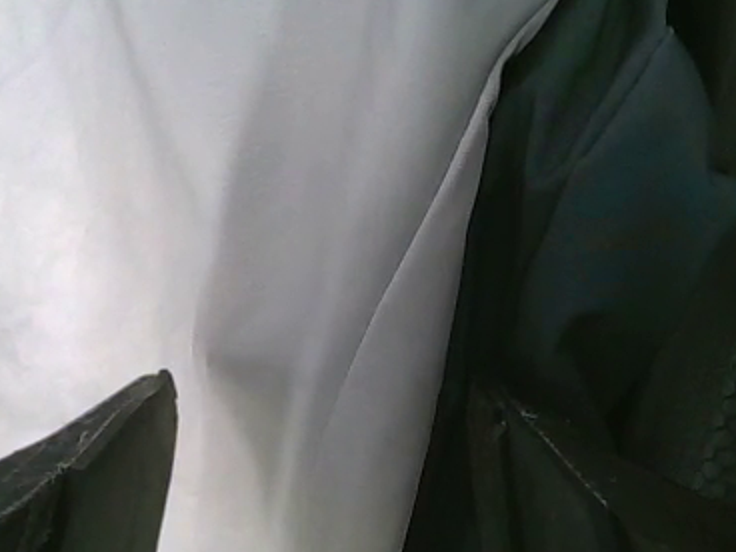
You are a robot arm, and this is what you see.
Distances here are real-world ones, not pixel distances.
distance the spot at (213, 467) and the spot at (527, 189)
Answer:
90 millimetres.
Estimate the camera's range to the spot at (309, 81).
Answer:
144 millimetres.
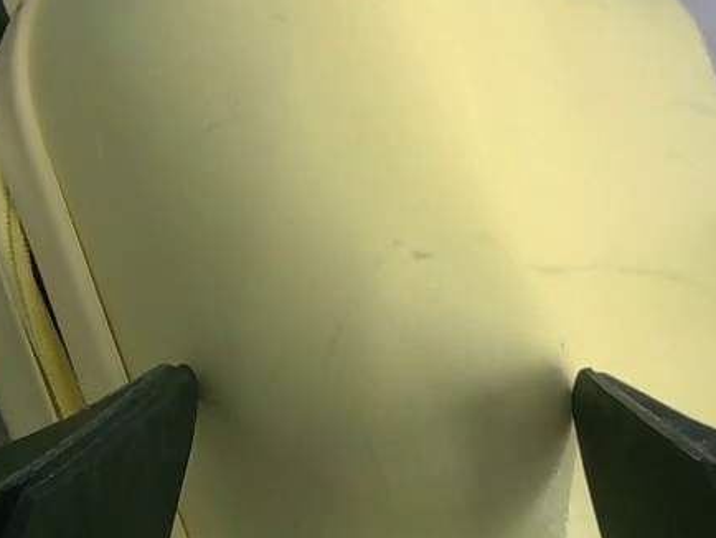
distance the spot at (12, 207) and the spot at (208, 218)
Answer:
55 millimetres.
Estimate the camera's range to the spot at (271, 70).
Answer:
140 millimetres.
